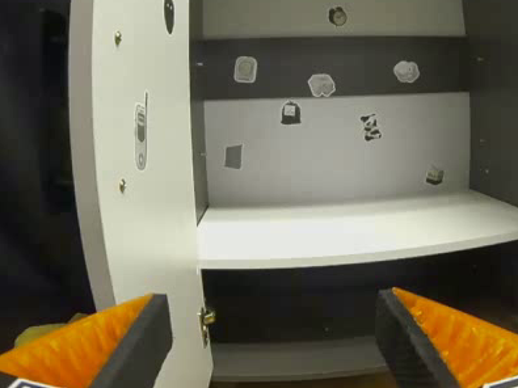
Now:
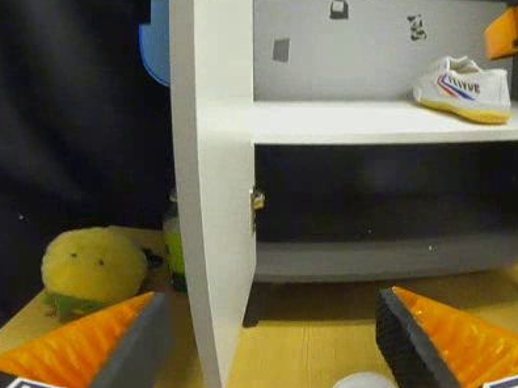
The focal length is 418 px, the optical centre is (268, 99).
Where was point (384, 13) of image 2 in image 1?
[337, 115]
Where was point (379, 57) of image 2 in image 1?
[333, 161]
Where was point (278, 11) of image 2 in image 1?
[229, 117]
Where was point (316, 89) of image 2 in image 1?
[269, 197]
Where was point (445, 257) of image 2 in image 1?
hidden
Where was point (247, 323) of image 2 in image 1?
out of view
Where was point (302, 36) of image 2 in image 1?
[254, 142]
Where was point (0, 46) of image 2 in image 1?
out of view
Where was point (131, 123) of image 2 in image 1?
hidden
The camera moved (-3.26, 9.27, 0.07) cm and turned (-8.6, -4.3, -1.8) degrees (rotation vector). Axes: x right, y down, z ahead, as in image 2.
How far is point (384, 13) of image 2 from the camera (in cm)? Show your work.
In image 1: (337, 115)
Lens distortion: too large to triangulate
Estimated depth ~ 72.2 cm
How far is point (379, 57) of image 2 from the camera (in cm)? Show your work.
In image 1: (333, 161)
Lens distortion: too large to triangulate
Estimated depth ~ 73.4 cm
